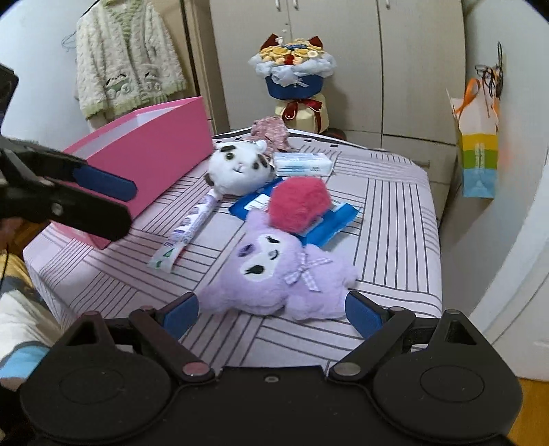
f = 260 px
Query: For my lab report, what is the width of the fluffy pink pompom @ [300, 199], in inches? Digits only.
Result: 2.3
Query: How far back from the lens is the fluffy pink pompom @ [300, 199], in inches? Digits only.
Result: 8.3
